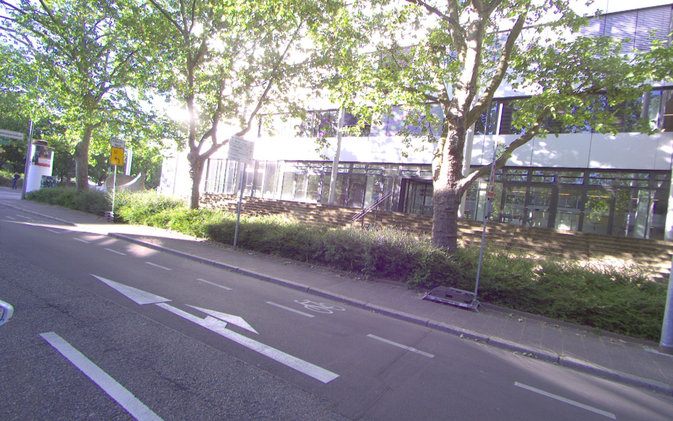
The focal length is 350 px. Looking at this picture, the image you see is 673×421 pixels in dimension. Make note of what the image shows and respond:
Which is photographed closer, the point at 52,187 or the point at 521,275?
the point at 521,275

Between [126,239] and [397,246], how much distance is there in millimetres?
8922

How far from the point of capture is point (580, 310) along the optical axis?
260 inches

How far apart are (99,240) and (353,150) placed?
55.6 feet

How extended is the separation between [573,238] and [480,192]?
7301 millimetres

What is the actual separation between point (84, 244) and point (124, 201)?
7113 millimetres

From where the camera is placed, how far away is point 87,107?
56.9 ft

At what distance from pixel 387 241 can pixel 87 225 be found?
12.2m

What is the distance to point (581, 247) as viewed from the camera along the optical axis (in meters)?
13.0

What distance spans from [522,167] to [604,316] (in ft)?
46.5

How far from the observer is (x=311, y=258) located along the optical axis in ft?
33.0

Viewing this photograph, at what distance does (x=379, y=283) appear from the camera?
8616 mm

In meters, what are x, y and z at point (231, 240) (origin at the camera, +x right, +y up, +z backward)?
(-3.60, -0.68, -11.73)

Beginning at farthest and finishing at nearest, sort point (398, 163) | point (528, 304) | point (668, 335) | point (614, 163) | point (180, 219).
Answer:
point (398, 163), point (614, 163), point (180, 219), point (528, 304), point (668, 335)

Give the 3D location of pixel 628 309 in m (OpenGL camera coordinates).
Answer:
(5.44, -1.62, -6.48)

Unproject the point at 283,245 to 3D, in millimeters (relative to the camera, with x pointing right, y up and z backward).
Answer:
(-1691, -774, -10723)

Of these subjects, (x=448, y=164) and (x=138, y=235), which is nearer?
(x=448, y=164)

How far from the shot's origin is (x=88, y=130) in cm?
1910

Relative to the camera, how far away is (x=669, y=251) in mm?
11972

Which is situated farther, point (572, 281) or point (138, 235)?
point (138, 235)

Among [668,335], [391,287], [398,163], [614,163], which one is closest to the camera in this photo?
[668,335]

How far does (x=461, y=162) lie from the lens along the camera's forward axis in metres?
8.68

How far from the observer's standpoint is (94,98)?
1635cm
